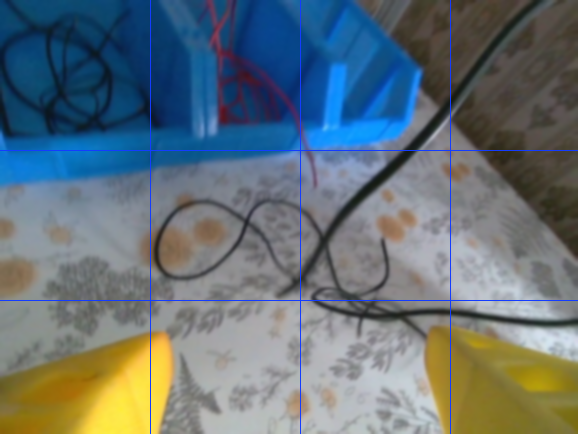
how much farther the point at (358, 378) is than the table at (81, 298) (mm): 49
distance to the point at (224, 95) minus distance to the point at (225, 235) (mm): 110
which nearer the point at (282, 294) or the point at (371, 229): point at (282, 294)
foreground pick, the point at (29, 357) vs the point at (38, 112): point at (29, 357)
